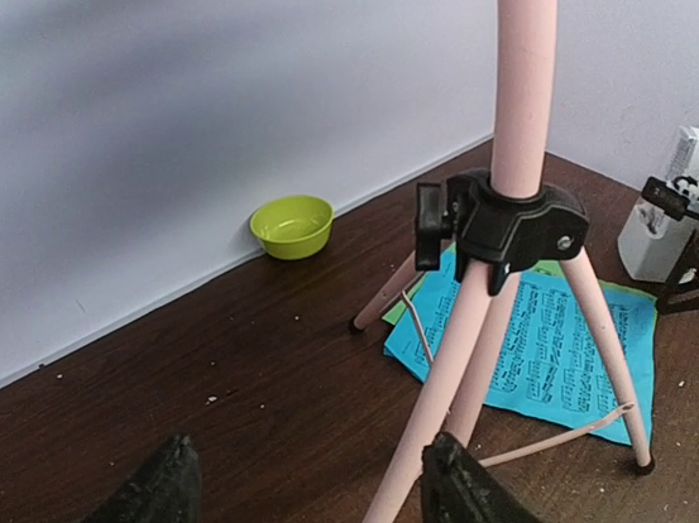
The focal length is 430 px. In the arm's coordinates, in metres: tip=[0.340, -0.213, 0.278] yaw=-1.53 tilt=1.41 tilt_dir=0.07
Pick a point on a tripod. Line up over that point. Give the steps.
Tripod: pixel (446, 349)
Going straight down, the gripper lands: below the image
Offset right in the image: about 0.047 m
Offset up in the image: about 0.054 m
Image right, in the arm's axes = (cos(yaw), sin(yaw)) = (cos(-1.53), sin(-1.53)) = (0.041, -0.999)
Image up, in the arm's axes = (-sin(yaw), cos(yaw)) = (0.999, 0.041)
Move = offset right * image right + offset up * image up = 0.047 * (0.041, -0.999) + 0.054 * (0.999, 0.041) = (0.056, -0.045) m
New position = tip + move = (0.340, -0.213) + (0.056, -0.045) = (0.396, -0.258) m
Distance to move = sqrt(0.056^2 + (-0.045)^2) = 0.072 m
Lined up to begin with (within 0.02 m)? 0.072 >= 0.02, so no
